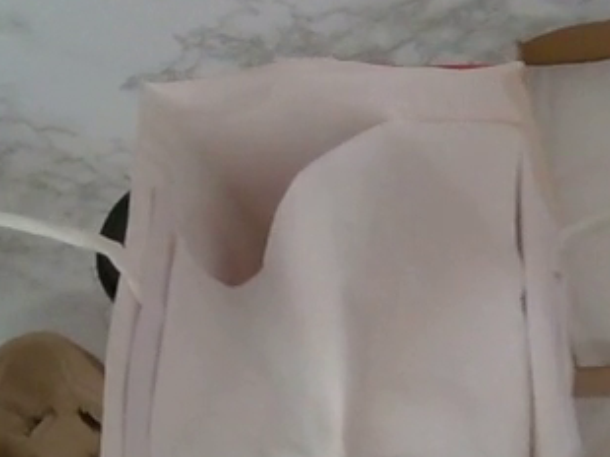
(1) Which is at a greater distance from the camera, the carrier at pixel column 8, row 436 or pixel column 138, row 67?
1) pixel column 138, row 67
2) the carrier at pixel column 8, row 436
Solution: 1
(2) I want to know how far pixel column 305, row 231 is from the camera.
1) 25.1 cm
2) 14.9 cm
3) 42.5 cm
4) 71.9 cm
Solution: 1
(3) Can you tell how far pixel column 156, row 89 is from the camera?
1) 11.6 cm
2) 5.6 cm
3) 24.0 cm
Solution: 3
(4) Depth of pixel column 498, row 186 from the viewer?
1) 44.5 cm
2) 26.6 cm
Solution: 2
(5) Say which is more distant from the camera: pixel column 69, row 414 or pixel column 154, row 237.
1) pixel column 69, row 414
2) pixel column 154, row 237
Solution: 1
(6) From the camera, how far is pixel column 250, row 442?
1) 24.2 cm
2) 11.1 cm
Solution: 1
